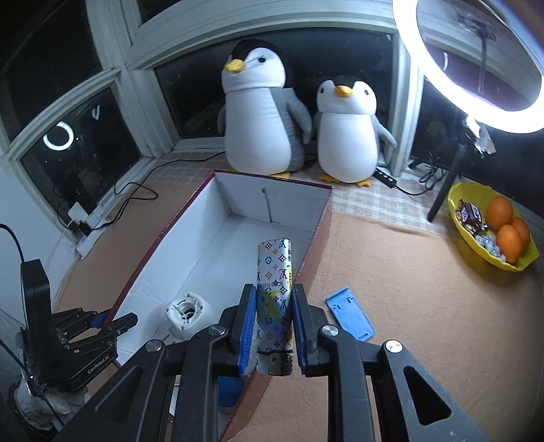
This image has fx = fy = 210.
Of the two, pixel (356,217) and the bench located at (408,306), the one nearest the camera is the bench located at (408,306).
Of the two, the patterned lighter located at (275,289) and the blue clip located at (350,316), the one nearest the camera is the patterned lighter.
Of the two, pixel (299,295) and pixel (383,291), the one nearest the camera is pixel (299,295).
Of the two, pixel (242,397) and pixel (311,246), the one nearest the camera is pixel (242,397).
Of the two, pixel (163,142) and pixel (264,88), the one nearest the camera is pixel (264,88).
